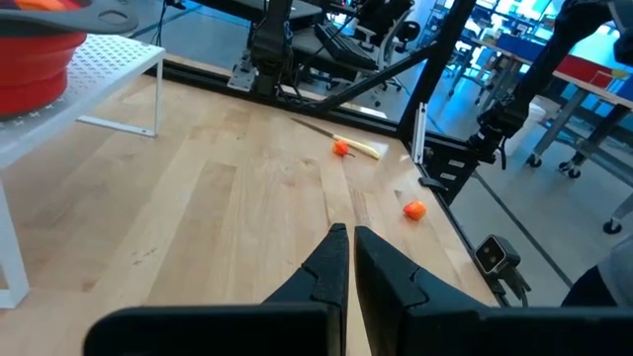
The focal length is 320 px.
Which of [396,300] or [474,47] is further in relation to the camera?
[474,47]

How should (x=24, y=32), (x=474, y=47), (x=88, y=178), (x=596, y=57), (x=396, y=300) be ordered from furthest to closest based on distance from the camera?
(x=474, y=47)
(x=596, y=57)
(x=88, y=178)
(x=24, y=32)
(x=396, y=300)

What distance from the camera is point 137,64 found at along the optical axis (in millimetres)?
370

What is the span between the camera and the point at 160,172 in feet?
1.43

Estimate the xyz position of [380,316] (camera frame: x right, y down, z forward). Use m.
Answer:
(0.014, 0.032, 0.075)

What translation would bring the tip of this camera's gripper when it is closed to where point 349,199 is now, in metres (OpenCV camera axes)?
(0.039, 0.010, 0.412)

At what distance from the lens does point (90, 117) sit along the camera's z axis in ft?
1.61

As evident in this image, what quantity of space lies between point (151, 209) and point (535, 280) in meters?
2.20

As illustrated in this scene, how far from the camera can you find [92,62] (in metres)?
0.34

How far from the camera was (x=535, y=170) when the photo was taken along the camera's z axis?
3.55 metres

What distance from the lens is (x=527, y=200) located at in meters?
2.82

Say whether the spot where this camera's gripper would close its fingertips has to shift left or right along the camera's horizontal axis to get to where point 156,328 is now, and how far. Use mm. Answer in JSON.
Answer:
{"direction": "left", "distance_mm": 29}

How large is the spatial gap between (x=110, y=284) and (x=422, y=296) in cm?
31.5

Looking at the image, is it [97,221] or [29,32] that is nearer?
[29,32]

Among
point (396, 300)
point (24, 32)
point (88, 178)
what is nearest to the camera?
point (396, 300)

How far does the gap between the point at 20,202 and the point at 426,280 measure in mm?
424

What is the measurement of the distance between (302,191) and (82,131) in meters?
0.33

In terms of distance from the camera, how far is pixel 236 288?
1.060 ft

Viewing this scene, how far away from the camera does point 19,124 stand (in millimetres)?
217

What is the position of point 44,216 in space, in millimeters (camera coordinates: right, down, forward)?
(-282, 36, 325)

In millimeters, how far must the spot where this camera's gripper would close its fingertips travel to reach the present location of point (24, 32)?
209

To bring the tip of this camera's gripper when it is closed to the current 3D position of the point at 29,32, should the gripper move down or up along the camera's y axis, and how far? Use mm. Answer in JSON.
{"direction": "up", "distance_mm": 101}

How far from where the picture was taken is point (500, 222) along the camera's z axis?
2.37 m

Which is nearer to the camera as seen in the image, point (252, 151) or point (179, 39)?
point (252, 151)

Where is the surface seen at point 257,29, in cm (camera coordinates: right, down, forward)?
(-12.8, -31.6, 66.3)

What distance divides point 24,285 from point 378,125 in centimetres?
71.1

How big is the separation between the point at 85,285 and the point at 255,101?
534 millimetres
